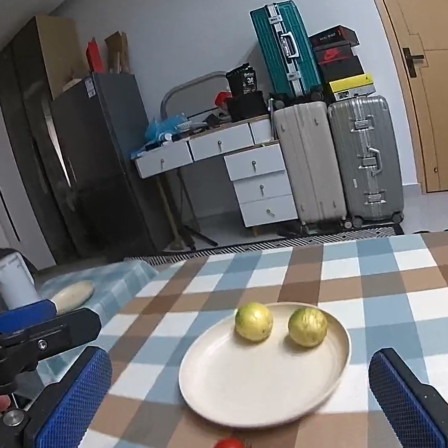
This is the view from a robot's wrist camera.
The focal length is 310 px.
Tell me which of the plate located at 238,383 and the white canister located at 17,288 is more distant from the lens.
The white canister.
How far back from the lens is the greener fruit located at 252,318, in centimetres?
Roughly 38.2 centimetres.
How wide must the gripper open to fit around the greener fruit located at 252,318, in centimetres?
Roughly 4.7 centimetres.
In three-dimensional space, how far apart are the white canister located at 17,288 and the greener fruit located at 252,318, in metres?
Roughly 1.039 metres.
